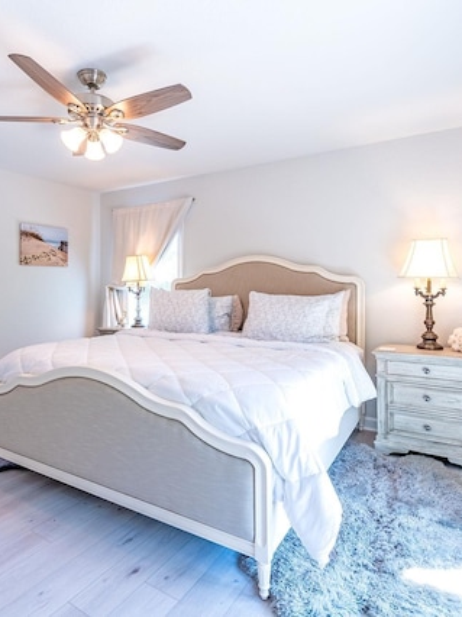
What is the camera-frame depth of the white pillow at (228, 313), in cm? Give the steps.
Opposite edges: (226, 295), (226, 331)
Real span parallel to the image plane: about 32.2 cm
Apparent span = 331 - 295 = 36 px
Focal length: about 410 px
Depth = focal length * real span / apparent span = 410 * 32.2 / 36 = 366.7 cm
